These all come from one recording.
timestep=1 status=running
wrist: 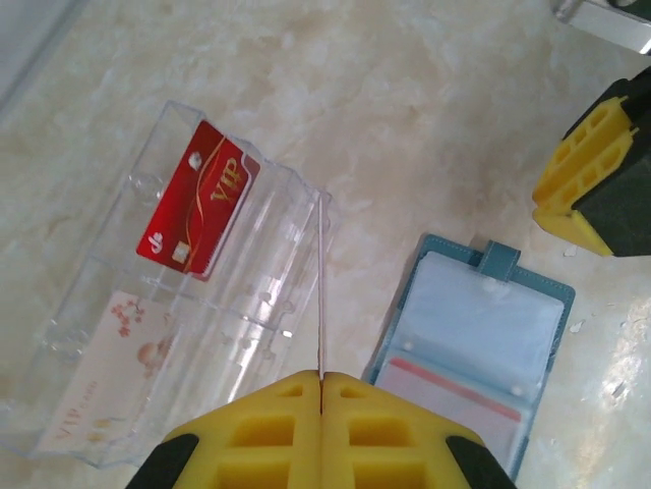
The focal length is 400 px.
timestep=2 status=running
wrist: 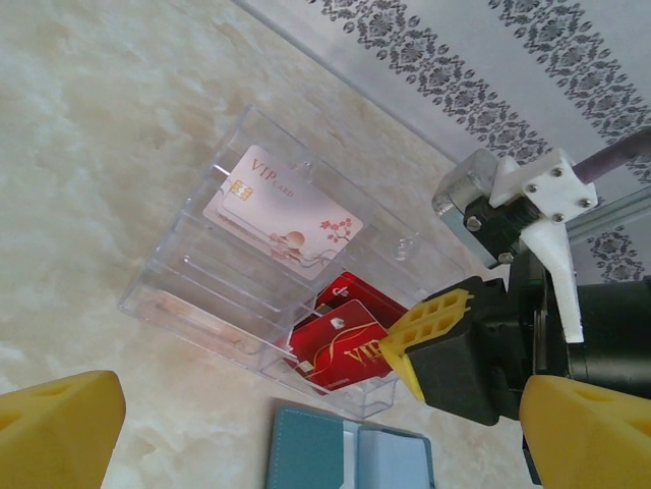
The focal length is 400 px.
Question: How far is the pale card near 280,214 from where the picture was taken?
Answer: About 0.246 m.

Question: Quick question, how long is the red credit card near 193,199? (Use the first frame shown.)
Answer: About 0.085 m.

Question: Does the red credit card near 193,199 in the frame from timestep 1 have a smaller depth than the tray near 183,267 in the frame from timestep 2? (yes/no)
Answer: Yes.

